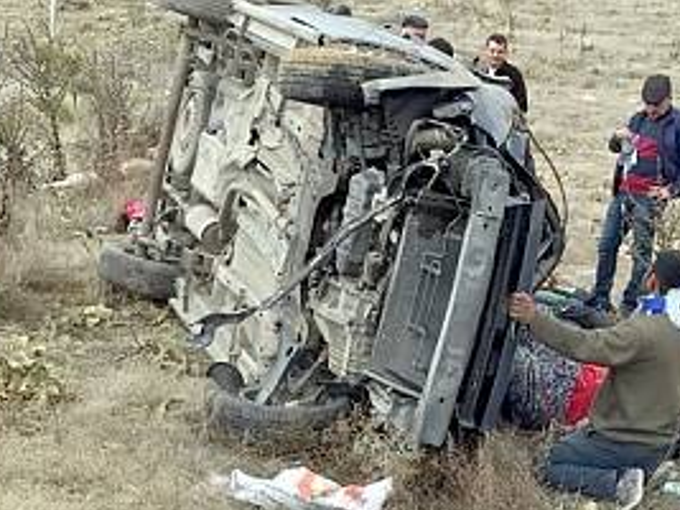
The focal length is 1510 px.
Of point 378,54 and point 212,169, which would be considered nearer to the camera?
point 378,54

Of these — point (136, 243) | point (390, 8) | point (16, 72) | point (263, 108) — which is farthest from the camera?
point (390, 8)

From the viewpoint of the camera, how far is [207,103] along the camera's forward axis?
7.85 metres

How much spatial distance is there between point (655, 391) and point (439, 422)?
88 cm

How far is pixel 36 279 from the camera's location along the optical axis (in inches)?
334

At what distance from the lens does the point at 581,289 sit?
347 inches

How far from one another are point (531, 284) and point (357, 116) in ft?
3.33

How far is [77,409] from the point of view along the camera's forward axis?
6.48 meters

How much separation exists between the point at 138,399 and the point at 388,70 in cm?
189

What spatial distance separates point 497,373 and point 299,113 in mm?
1487

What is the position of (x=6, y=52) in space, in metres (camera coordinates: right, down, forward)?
(-2.39, -1.45, 10.93)

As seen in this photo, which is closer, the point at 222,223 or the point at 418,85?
the point at 418,85

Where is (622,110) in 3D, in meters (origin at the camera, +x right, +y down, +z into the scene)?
(2.70, -1.37, 14.35)

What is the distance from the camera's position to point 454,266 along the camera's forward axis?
5.85 meters

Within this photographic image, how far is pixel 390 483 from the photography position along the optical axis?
5.57 meters

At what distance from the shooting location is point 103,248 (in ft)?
27.4

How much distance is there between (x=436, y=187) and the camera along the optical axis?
5.88m

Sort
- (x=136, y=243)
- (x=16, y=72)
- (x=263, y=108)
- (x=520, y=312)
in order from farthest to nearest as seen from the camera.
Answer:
(x=16, y=72) > (x=136, y=243) > (x=263, y=108) > (x=520, y=312)

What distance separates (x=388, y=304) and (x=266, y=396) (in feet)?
2.31

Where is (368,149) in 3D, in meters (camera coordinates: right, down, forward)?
(0.11, -0.43, 6.16)

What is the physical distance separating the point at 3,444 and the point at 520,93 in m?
4.52

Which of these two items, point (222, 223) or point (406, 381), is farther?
point (222, 223)

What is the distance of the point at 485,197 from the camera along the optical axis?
18.2ft
